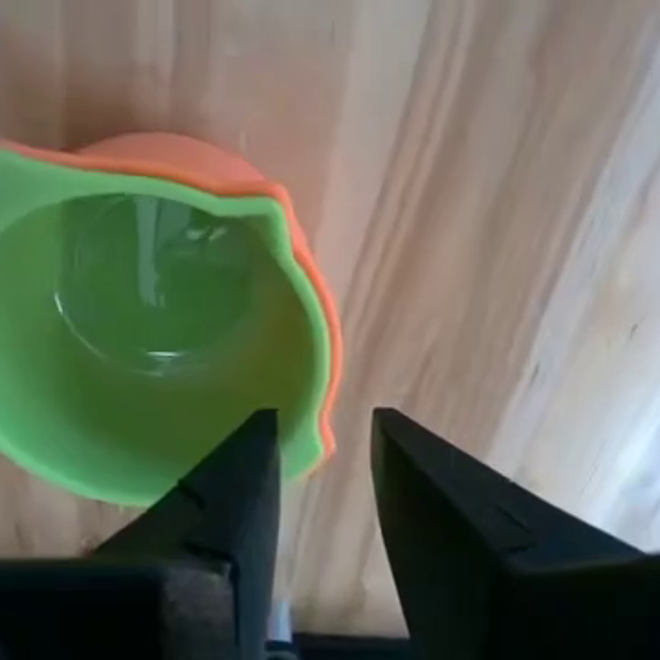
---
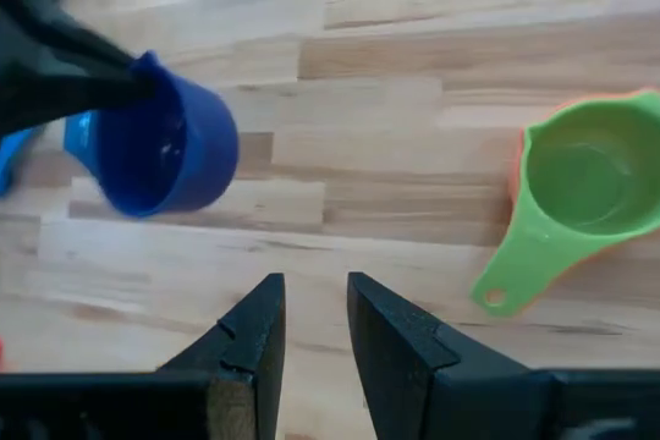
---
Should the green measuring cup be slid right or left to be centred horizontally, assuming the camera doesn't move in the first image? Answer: right
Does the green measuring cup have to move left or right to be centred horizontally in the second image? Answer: left
